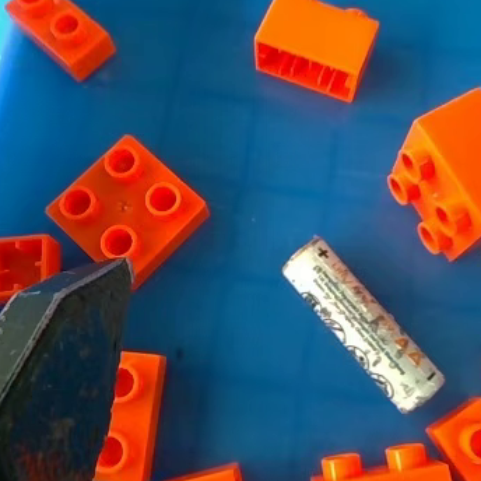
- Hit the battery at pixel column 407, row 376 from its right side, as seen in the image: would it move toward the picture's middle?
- Yes
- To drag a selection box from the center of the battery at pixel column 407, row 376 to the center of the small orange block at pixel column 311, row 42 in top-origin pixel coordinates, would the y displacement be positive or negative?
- Negative
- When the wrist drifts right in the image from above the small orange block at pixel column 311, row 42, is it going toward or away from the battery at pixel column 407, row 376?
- Toward
